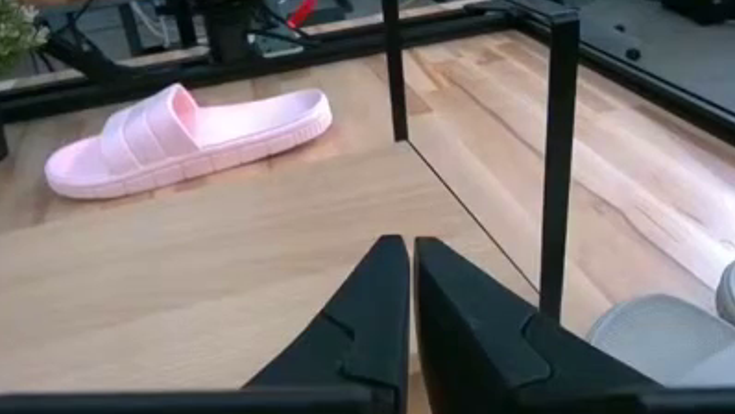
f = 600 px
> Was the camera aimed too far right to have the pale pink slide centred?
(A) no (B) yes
(B)
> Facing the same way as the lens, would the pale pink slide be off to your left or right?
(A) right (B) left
(B)
